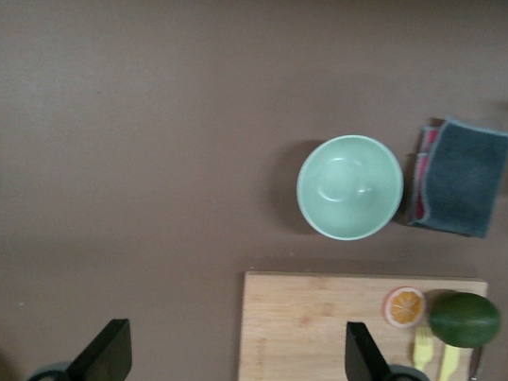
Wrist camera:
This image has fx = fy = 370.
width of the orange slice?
About 5.7 cm

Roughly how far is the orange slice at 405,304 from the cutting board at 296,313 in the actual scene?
About 14.7 cm

